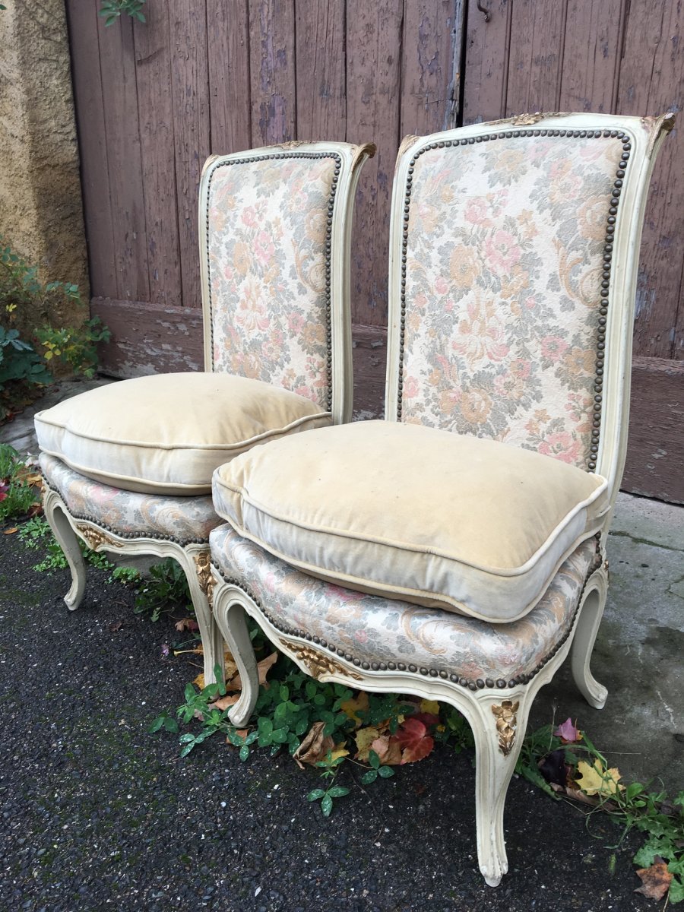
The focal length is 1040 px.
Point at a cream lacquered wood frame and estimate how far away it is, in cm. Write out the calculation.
Position in the image: (606, 459)
Edges: (486, 880), (601, 119)
Apparent size = sqrt((601 - 486)^2 + (880 - 119)^2) = 770 px
Actual size ≈ 99.7 cm
Depth = focal length * actual size / apparent size = 1040 * 99.7 / 770 = 134.7 cm
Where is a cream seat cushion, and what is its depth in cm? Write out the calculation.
Position in the image: (416, 514)
Edges: (213, 489), (593, 533)
Apparent size = sqrt((593 - 213)^2 + (533 - 489)^2) = 383 px
Actual size ≈ 45.8 cm
Depth = focal length * actual size / apparent size = 1040 * 45.8 / 383 = 124.4 cm
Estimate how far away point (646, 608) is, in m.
1.78
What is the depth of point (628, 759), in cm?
141.4
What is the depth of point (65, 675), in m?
1.68
